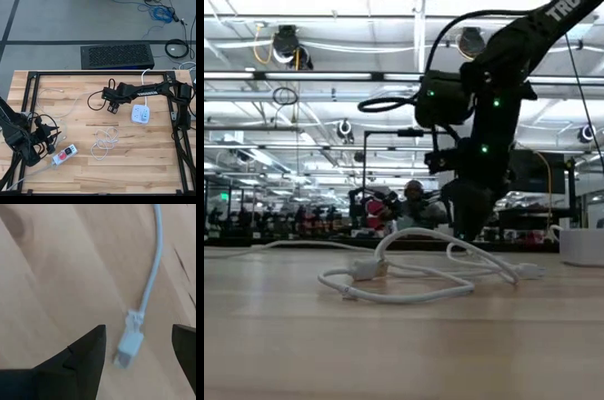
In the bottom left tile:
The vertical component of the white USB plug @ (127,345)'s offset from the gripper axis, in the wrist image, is 2.2 cm down.
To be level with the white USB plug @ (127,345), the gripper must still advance 1.7 cm.
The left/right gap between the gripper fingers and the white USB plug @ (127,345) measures 0.6 cm left.
